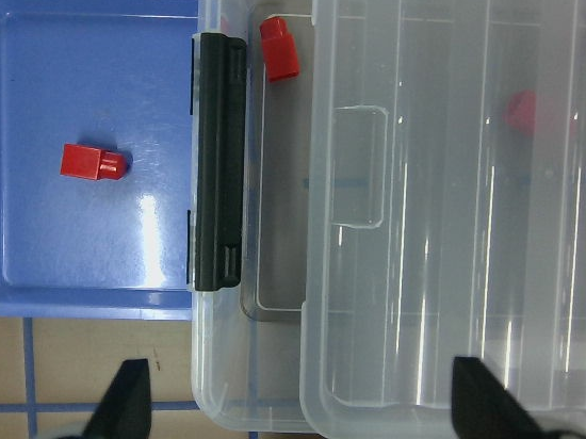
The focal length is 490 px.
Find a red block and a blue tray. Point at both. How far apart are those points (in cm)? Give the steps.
Red block: at (86, 162), depth ≈ 48.0 cm
Blue tray: at (72, 61), depth ≈ 50.5 cm
Gap in the image plane ≈ 10.8 cm
Depth gap = 50.5 - 48.0 = 2.5 cm
Straight-line distance = √(gap in the image plane² + depth gap²) = √(10.8² + 2.5²) = 11.1 cm
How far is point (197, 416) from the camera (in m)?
0.528
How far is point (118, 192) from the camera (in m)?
0.513
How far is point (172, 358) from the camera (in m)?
0.524
